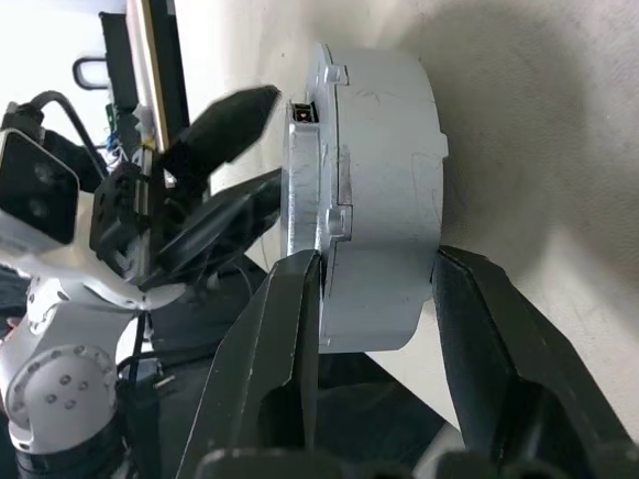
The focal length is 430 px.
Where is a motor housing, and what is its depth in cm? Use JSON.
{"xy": [363, 192], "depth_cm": 8.9}
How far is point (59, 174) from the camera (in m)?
0.173
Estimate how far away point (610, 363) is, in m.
0.096
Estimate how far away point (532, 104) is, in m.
0.102
